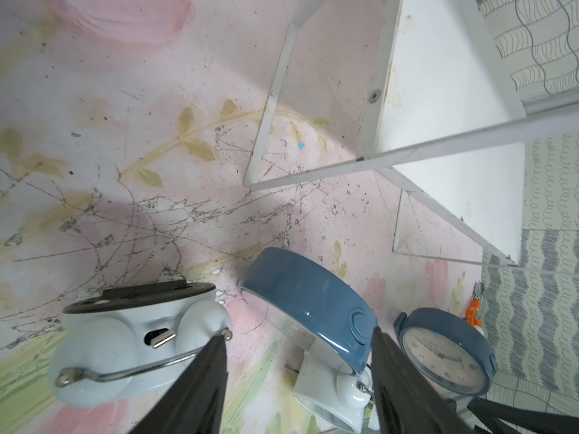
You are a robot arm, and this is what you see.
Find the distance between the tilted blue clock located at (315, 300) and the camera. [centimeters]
about 16.7 centimeters

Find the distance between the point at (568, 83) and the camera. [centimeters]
about 58.9 centimeters

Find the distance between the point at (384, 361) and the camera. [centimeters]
about 8.5 centimeters

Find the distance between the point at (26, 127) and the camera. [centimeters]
about 17.2 centimeters

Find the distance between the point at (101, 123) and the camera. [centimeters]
about 19.4 centimeters

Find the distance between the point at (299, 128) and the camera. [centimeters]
about 30.0 centimeters

